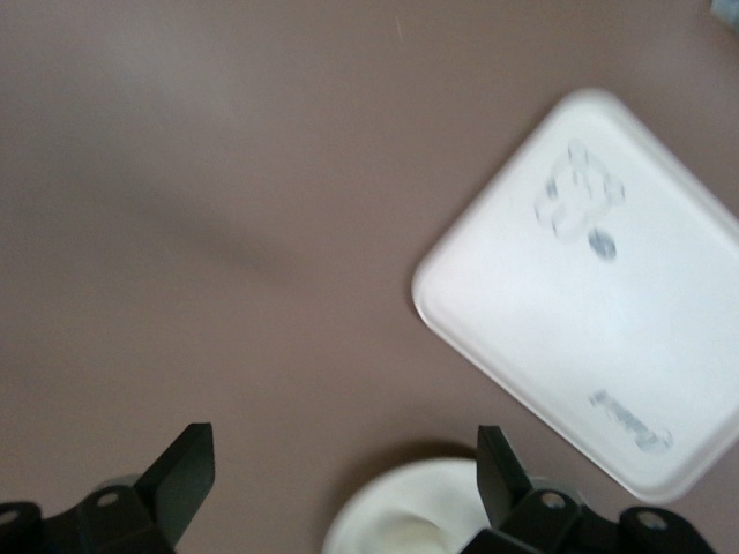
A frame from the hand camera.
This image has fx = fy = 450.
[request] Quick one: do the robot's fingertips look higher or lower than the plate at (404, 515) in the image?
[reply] higher
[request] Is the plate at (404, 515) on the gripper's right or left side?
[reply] right
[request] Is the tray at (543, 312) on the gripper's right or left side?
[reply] right
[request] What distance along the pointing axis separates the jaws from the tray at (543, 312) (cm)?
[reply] approx. 20.1 cm
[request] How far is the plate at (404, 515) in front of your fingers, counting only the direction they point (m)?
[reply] approx. 0.208 m
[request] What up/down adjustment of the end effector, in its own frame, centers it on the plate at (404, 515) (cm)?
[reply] 15.9 cm down
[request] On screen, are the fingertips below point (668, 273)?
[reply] yes
